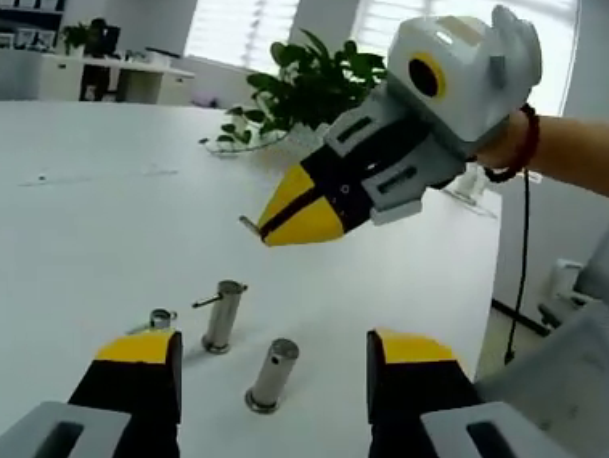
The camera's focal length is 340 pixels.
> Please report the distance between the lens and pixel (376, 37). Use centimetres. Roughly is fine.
Close to 240 centimetres.
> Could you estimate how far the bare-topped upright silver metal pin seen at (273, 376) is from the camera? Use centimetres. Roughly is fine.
That's 21 centimetres.
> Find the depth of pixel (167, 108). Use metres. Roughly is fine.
It's 1.10 metres away.
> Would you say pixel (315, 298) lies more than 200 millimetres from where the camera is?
yes
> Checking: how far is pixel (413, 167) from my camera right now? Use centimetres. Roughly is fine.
Looks like 20 centimetres.
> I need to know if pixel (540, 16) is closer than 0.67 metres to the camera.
no
